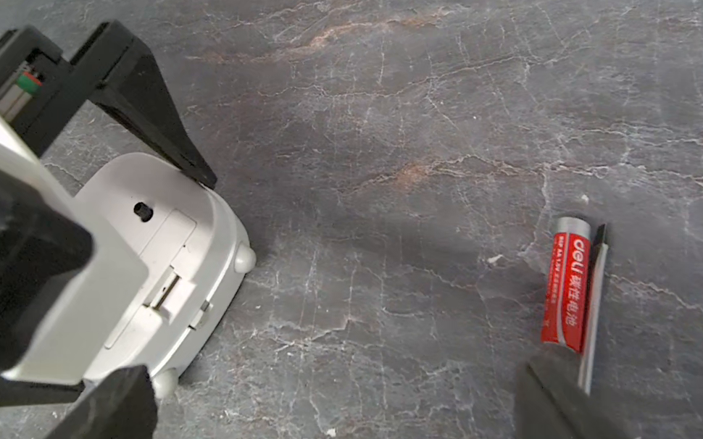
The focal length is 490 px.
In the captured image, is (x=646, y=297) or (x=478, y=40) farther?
(x=478, y=40)

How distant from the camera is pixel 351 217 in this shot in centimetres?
24.7

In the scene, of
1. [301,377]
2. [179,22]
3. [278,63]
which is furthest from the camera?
[179,22]

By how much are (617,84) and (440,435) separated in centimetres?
17.3

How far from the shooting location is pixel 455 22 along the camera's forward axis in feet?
0.918

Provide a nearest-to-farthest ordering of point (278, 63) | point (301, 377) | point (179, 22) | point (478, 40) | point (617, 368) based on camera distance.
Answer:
point (617, 368)
point (301, 377)
point (478, 40)
point (278, 63)
point (179, 22)

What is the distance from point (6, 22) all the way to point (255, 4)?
0.255 metres

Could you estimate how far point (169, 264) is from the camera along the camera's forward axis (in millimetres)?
219

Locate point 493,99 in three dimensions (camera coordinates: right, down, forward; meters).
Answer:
(0.074, -0.060, 0.253)

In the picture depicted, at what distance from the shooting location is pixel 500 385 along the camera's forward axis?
205 mm

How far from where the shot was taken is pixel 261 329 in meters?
0.236

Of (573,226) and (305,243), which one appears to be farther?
(305,243)

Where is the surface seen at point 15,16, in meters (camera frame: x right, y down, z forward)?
(-0.307, -0.172, 0.407)

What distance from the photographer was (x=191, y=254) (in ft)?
0.719

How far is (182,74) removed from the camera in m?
0.321

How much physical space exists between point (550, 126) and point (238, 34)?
0.690ft

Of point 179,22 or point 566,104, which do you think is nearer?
point 566,104

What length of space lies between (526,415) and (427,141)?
17.1 centimetres

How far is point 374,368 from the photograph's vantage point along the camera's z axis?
0.218m

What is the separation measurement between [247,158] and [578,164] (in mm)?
173

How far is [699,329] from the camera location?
196 millimetres

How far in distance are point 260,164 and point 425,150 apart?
0.093m

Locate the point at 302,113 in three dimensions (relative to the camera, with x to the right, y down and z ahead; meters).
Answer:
(-0.029, -0.060, 0.281)
